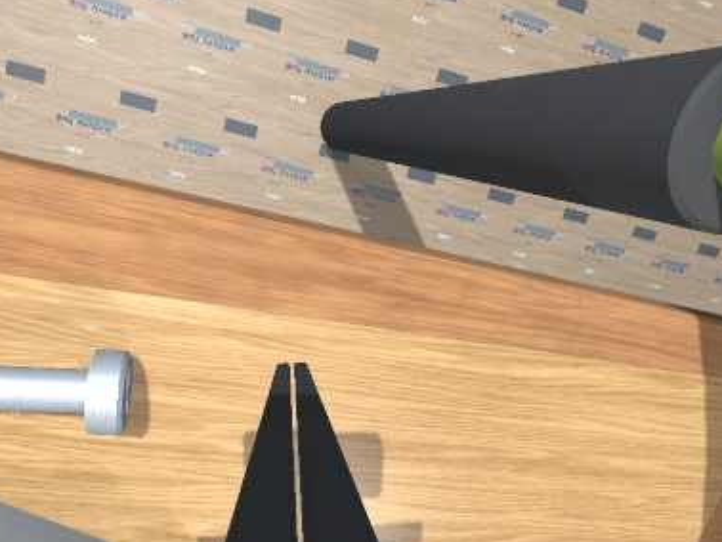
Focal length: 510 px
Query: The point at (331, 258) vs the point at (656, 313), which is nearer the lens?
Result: point at (331, 258)
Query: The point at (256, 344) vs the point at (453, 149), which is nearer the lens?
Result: point at (256, 344)
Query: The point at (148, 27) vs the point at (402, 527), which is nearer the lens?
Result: point at (402, 527)
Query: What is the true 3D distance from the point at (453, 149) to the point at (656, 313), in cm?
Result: 22.2
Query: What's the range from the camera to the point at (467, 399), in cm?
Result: 29.5
